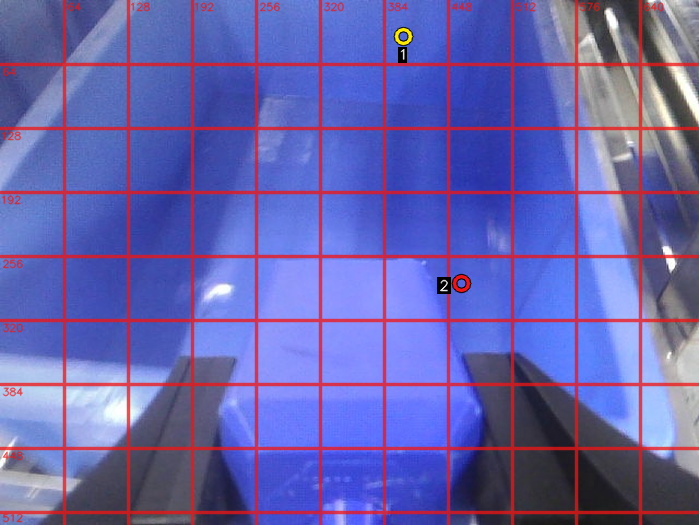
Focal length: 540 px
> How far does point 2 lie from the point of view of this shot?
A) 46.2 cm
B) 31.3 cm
A) 46.2 cm
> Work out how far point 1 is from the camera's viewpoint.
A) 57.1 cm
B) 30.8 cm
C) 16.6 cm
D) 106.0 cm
A) 57.1 cm
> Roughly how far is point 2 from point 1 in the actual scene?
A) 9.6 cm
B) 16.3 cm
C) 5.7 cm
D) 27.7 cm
D) 27.7 cm
